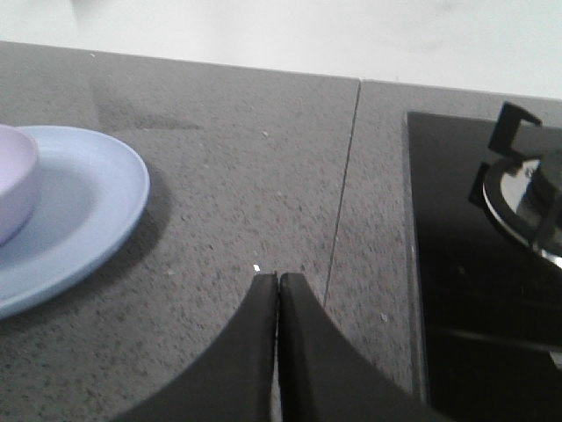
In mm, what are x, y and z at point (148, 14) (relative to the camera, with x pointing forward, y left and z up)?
(634, 198, 263)

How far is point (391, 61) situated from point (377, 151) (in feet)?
0.668

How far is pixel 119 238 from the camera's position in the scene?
281 millimetres

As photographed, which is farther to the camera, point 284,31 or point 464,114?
point 284,31

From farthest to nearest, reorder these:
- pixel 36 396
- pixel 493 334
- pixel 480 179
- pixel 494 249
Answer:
pixel 480 179 → pixel 494 249 → pixel 493 334 → pixel 36 396

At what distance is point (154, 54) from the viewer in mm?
664

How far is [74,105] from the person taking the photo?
0.511m

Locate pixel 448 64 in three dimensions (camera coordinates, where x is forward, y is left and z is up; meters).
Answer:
(0.593, -0.220, 0.177)

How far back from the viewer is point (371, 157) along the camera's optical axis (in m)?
0.452

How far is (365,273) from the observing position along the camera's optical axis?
31.2cm

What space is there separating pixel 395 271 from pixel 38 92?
47.5cm

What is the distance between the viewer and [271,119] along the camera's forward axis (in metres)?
0.512

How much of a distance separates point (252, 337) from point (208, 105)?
0.479 metres

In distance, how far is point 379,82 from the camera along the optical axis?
62.8 centimetres

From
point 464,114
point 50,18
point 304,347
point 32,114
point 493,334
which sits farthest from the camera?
point 50,18

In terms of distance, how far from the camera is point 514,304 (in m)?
0.284

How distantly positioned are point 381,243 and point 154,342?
0.594 ft

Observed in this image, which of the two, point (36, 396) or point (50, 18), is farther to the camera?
point (50, 18)

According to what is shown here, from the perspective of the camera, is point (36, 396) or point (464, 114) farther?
point (464, 114)

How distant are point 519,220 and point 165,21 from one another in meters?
0.536

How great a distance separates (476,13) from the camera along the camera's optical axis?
0.551 m

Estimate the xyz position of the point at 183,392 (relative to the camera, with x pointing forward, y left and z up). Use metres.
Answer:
(0.064, 0.015, -0.029)
